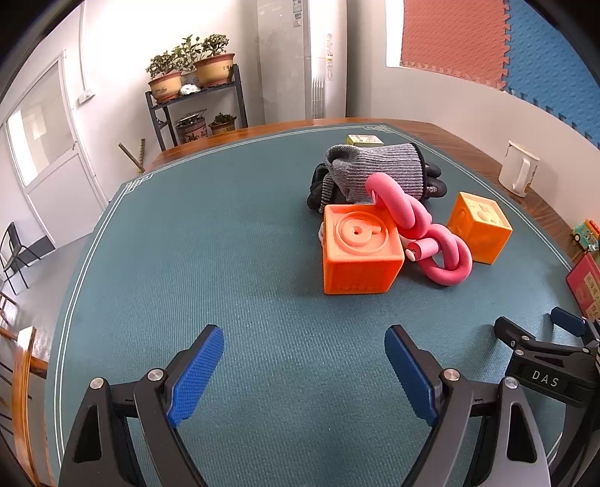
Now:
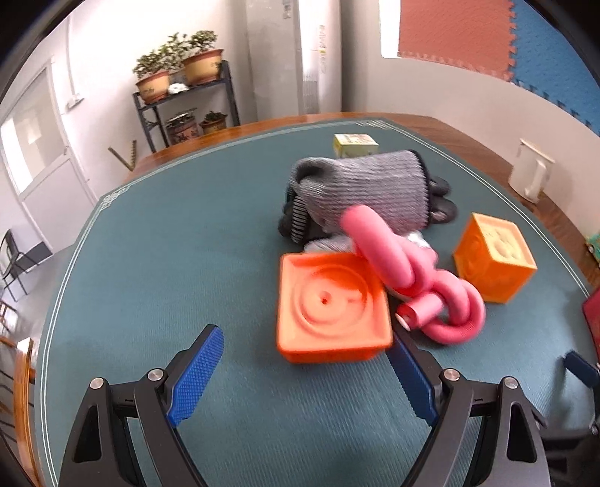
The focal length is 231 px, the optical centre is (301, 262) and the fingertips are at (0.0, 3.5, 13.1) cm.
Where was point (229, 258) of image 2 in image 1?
[253, 236]
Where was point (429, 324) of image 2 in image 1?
[427, 266]
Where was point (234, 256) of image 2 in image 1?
[257, 234]
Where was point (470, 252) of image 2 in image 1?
[459, 221]
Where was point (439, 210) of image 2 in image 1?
[432, 185]
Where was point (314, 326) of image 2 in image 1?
[351, 247]
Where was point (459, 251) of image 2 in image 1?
[450, 223]
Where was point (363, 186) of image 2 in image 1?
[377, 165]
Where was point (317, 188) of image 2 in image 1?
[345, 165]
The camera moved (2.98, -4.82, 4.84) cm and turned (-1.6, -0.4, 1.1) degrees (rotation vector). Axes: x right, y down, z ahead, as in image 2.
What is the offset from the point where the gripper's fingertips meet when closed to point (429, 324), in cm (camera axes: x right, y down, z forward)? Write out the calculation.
Same point in image 1: (427, 266)
Lens distortion: too large to triangulate
Estimated depth ≈ 13.8 cm
Right of the camera ≈ 8.8 cm
Down from the camera ≈ 4.4 cm
From the fingertips = (right, down, depth) − fingertips = (8.8, 4.4, 13.8) − (0.0, 3.5, 13.1) = (8.8, 0.9, 0.7) cm
Between the fingers? no
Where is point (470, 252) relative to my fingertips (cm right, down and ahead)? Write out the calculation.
Same point in image 1: (459, 221)
Lens distortion: too large to triangulate
Estimated depth ≈ 16.2 cm
Right of the camera ≈ 14.7 cm
Down from the camera ≈ -0.8 cm
From the fingertips = (right, down, depth) − fingertips = (14.7, -0.8, 16.2) − (0.0, 3.5, 13.1) = (14.7, -4.3, 3.1) cm
Between the fingers? no
